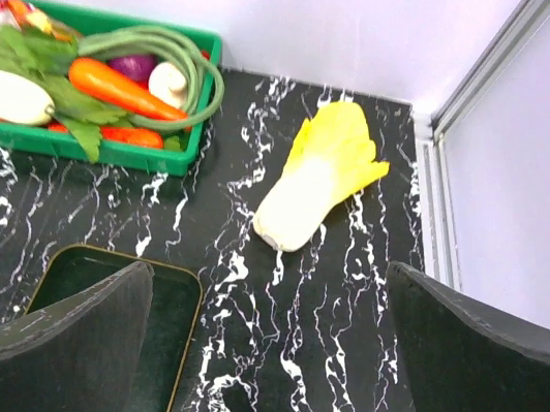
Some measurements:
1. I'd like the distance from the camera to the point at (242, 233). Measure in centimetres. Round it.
Approximately 55 cm
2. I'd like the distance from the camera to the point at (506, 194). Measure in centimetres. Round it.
Approximately 52 cm
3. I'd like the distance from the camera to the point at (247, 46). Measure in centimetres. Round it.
Approximately 66 cm
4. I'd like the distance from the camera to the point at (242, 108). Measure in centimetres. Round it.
Approximately 66 cm
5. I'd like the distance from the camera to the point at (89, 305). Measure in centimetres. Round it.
Approximately 10 cm
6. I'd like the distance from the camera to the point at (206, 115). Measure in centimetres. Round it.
Approximately 54 cm
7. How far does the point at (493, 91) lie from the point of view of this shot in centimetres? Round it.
Approximately 60 cm
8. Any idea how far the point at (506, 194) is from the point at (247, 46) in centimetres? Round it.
Approximately 44 cm
